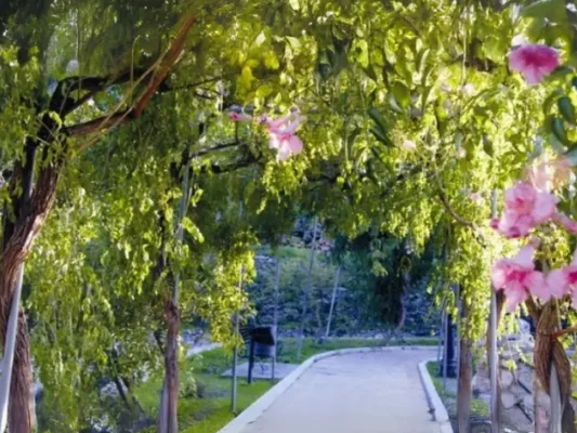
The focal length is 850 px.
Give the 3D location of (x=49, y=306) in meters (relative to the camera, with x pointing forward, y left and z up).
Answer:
(4.30, 1.18, -0.45)

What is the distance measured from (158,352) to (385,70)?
606 centimetres

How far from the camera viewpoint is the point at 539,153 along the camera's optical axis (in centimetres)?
105

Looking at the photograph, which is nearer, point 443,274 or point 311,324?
point 443,274

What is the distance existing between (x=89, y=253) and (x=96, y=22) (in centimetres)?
454

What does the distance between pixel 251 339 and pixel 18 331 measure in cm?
954

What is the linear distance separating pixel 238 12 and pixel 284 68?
184mm

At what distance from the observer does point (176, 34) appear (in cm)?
220

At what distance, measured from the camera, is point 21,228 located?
288 centimetres

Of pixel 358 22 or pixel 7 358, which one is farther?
pixel 7 358

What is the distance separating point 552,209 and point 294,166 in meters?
3.71

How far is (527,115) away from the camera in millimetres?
2315

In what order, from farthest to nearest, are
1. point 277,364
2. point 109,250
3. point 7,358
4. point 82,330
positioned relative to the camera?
1. point 277,364
2. point 109,250
3. point 82,330
4. point 7,358

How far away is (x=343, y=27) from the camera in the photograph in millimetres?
1754

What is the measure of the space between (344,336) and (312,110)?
18009 mm

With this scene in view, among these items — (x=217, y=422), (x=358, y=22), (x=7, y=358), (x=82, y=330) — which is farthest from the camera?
(x=217, y=422)

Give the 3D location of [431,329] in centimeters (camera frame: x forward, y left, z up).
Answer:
(1944, -330, -262)

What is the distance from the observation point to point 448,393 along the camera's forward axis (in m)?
11.5

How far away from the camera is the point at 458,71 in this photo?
1.79 meters

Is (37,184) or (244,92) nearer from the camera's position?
(244,92)

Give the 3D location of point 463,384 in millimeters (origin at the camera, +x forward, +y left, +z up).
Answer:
(7399, -1546, -1487)

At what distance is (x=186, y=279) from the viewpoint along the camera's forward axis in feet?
22.5

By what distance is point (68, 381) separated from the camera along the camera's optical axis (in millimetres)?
4510
